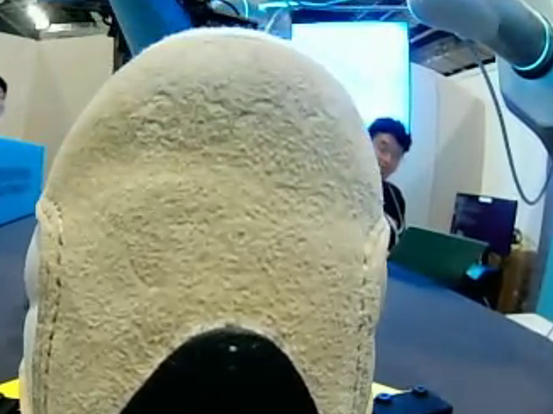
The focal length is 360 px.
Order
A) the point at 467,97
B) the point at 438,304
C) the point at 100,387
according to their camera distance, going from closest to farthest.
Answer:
the point at 100,387, the point at 438,304, the point at 467,97

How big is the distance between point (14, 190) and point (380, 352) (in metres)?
0.579

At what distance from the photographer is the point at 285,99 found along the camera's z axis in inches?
2.98

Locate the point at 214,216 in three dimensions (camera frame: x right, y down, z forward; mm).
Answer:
(-12, 2, 68)

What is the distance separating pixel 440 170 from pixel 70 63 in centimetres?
288.8

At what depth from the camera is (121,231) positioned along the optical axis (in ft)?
0.209

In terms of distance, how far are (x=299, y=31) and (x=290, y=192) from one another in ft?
6.978

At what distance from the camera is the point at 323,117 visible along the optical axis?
79 mm

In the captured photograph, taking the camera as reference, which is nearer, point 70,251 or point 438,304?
point 70,251

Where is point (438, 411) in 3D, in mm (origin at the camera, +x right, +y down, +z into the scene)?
(49, 55, 82)

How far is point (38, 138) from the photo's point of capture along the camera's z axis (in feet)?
7.207

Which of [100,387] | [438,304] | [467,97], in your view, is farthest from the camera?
[467,97]

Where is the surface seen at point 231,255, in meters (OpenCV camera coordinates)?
(-0.009, 0.009, 0.068)

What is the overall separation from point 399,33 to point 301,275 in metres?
2.028

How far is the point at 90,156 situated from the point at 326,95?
5.4cm

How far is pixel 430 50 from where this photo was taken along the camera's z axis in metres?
3.867

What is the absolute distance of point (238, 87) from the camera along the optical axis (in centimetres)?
7.2

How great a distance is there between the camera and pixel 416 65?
2.411 m

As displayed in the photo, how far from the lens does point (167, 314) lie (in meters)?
0.063

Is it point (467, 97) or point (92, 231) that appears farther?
point (467, 97)

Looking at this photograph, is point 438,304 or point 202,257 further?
point 438,304

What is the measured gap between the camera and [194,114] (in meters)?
0.070

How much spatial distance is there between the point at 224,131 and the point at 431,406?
92 mm
